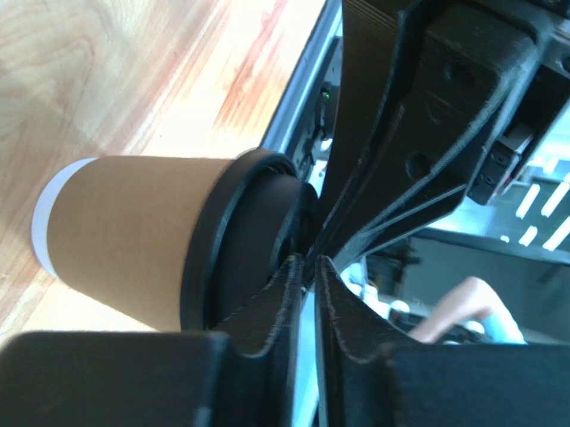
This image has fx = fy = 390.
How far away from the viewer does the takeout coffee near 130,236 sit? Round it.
14 centimeters.
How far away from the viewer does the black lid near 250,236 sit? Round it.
13 centimeters.
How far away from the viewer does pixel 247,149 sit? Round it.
32 centimeters.
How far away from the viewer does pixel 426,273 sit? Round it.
423 centimeters.
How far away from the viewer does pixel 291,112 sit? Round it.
39 centimeters.
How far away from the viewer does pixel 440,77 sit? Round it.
10 centimeters.
